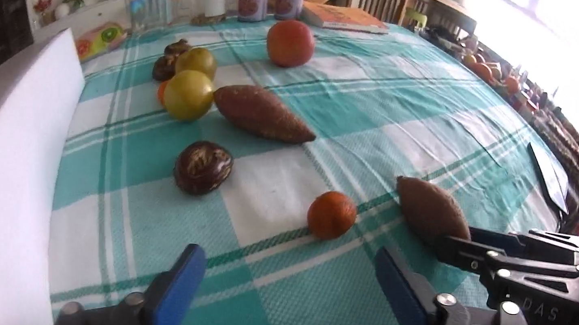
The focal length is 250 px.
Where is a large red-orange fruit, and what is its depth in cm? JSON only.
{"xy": [290, 43], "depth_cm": 28.5}
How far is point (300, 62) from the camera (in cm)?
31.0
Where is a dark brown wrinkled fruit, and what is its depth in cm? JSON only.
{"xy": [204, 167], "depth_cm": 17.1}
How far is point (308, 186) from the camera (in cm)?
19.4
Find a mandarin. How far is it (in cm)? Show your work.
Location: (331, 215)
Edge pixels: (311, 234), (349, 197)
Span in pixels = √((349 − 311)² + (234 − 197)²) = 53 px
Real span ≈ 3.4 cm
Depth = focal length × real span / span in pixels = 250 × 3.4 / 53 = 16.0 cm
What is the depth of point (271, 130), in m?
0.209
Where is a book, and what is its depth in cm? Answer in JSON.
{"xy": [344, 20], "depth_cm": 48.6}
